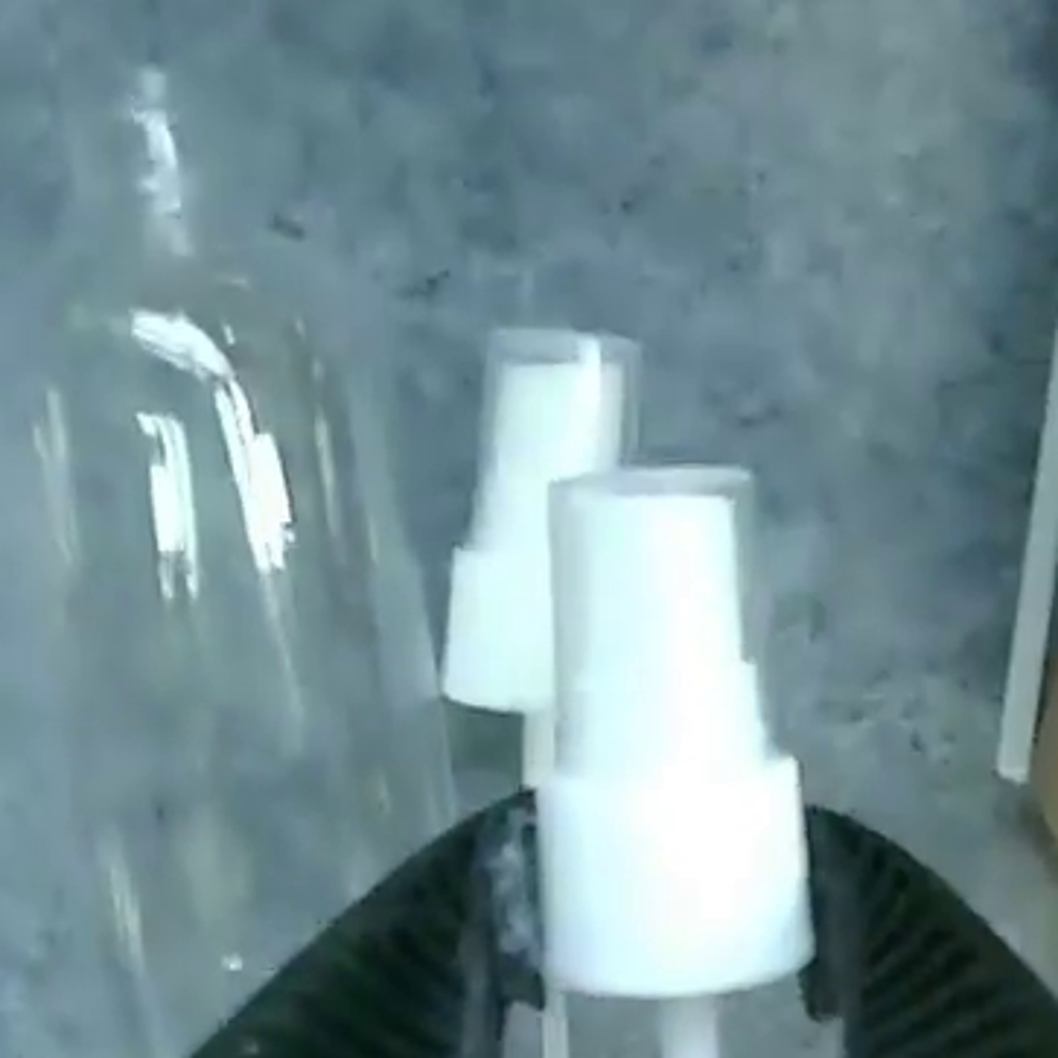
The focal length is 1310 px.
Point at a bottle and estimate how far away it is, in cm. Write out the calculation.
Pixel: (263, 770)
Opposite edges: (63, 592), (402, 540)
Apparent size = √((402 - 63)² + (592 - 540)²) = 343 px
True size ≈ 4.6 cm
Depth = focal length · true size / apparent size = 1310 · 4.6 / 343 = 17.6 cm
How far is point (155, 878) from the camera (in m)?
0.17
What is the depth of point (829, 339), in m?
0.15
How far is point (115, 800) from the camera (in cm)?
17.2
